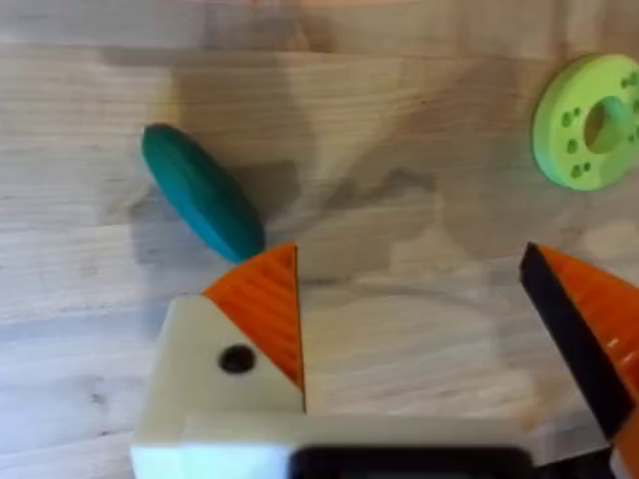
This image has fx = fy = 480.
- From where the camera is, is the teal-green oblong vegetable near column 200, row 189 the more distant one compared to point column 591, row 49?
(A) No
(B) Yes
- A
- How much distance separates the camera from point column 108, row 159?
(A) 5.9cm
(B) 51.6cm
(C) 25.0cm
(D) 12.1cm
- C
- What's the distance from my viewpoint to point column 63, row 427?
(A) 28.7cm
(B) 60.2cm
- A
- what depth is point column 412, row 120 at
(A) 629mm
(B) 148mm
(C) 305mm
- C
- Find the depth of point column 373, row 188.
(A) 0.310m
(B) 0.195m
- A
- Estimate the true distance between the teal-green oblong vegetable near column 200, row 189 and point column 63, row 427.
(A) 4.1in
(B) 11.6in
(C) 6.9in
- C
